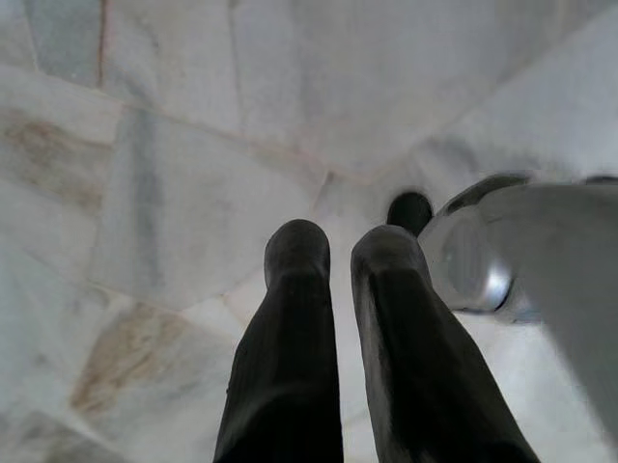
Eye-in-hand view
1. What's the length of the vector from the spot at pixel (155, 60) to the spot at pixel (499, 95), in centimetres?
Somewhere around 51.4 cm.
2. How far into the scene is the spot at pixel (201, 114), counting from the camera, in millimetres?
The spot at pixel (201, 114) sits about 604 mm away.
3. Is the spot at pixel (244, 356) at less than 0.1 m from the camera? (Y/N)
Y
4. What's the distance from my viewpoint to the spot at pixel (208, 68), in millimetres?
The depth is 590 mm.
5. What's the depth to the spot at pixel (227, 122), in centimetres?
60.2 cm.
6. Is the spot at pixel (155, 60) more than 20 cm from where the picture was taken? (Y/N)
Y
